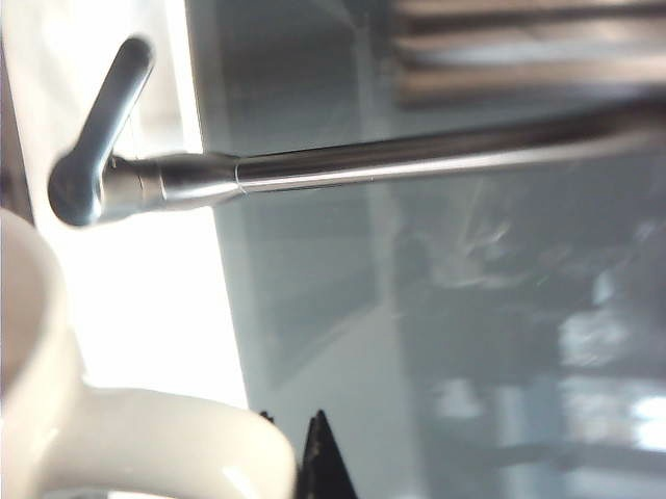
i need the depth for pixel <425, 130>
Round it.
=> 0.32m.
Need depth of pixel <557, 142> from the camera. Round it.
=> 0.22m.
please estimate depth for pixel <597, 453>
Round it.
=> 0.33m.
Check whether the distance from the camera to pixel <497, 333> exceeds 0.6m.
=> No.
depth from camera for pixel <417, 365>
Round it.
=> 0.36m.
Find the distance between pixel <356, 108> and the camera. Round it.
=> 0.34m.
